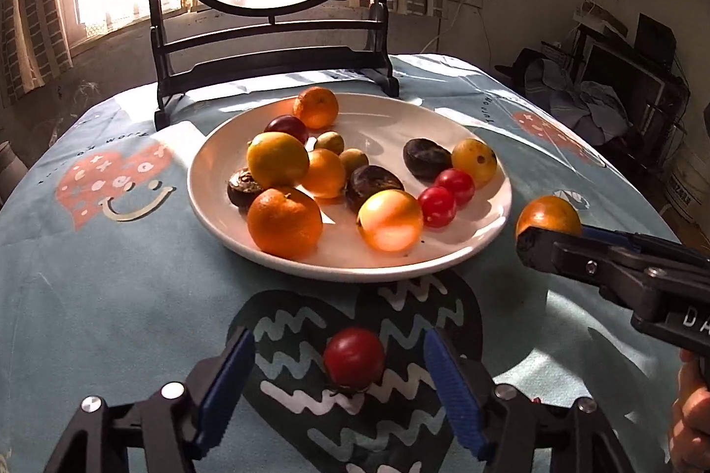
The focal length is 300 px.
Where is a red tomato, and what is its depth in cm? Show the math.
Position in the image: (354, 357)
Edge pixels: (329, 377), (379, 340)
Apparent span = sqrt((379 - 329)^2 + (377 - 340)^2) = 62 px
Actual span ≈ 2.8 cm
Depth = focal length * actual span / apparent span = 300 * 2.8 / 62 = 13.5 cm
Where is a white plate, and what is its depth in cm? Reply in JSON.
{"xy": [486, 235], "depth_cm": 16.4}
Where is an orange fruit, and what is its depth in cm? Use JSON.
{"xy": [549, 216], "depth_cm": 11.2}
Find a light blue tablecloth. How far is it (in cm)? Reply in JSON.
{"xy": [92, 309], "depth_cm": 15.4}
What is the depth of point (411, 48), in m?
0.93
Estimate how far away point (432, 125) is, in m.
0.29
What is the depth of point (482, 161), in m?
0.21
